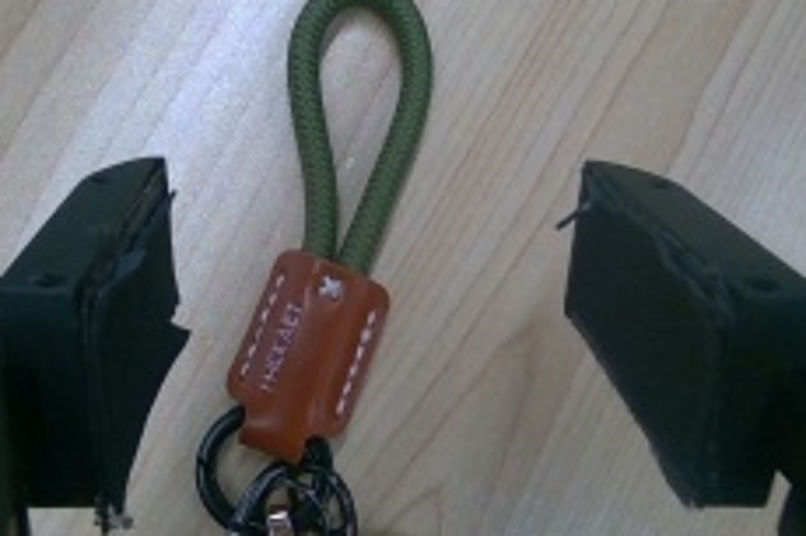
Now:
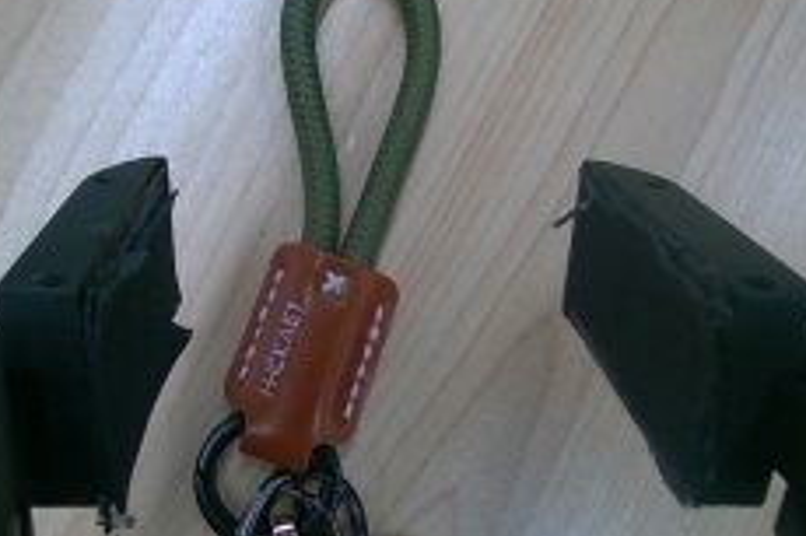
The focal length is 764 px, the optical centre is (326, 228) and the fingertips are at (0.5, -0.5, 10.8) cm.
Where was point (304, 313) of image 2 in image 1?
[302, 314]
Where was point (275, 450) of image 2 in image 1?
[272, 442]
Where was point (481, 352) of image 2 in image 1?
[466, 357]
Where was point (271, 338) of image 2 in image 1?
[271, 337]
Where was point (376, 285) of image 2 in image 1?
[369, 291]
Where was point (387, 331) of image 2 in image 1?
[379, 334]
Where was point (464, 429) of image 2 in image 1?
[449, 430]
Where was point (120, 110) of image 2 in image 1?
[140, 128]
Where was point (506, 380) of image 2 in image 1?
[489, 384]
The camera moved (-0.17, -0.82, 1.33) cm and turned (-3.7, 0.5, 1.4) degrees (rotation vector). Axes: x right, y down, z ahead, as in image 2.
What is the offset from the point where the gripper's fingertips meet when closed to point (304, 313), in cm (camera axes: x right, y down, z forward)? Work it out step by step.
Match in image 1: (302, 314)
Lens distortion: small
Without the rotation = (302, 314) rotated by (3.7, -0.5, -1.4) degrees = (297, 265)
Parallax in y = 265 - 313 = -48 px
Pixels from centre = 265 - 228 = 37 px
Depth = (focal length * move down - pixels from centre * move ahead) / parallax = (764 * (-0.82) - 37 * 1.33) / (-48) = (-626.48 - 49.21) / (-48) = -675.69 / (-48) = 14.1 cm
Right of the camera = (x - centre x) * depth / focal length = (304 - 326) * 14.1 / 764 = -0.4 cm
Down from the camera = (y - centre y) * depth / focal length = (313 - 228) * 14.1 / 764 = 1.6 cm
Offset = (right, down, depth) - fingertips = (-0.4, 1.6, 14.1) - (0.5, -0.5, 10.8) = (-0.9, 2.1, 3.3) cm
Is that point where the fingertips would close? no
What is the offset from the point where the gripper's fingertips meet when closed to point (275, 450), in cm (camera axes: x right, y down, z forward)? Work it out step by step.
Match in image 1: (272, 442)
Lens distortion: small
Without the rotation = (272, 442) rotated by (3.7, -0.5, -1.4) degrees = (271, 391)
Parallax in y = 391 - 450 = -59 px
Pixels from centre = 391 - 228 = 163 px
Depth = (focal length * move down - pixels from centre * move ahead) / parallax = (764 * (-0.82) - 163 * 1.33) / (-59) = (-626.48 - 216.79) / (-59) = -843.27 / (-59) = 14.3 cm
Right of the camera = (x - centre x) * depth / focal length = (275 - 326) * 14.3 / 764 = -1.0 cm
Down from the camera = (y - centre y) * depth / focal length = (450 - 228) * 14.3 / 764 = 4.2 cm
Offset = (right, down, depth) - fingertips = (-1.0, 4.2, 14.3) - (0.5, -0.5, 10.8) = (-1.5, 4.7, 3.5) cm
Is that point where the fingertips would close? no
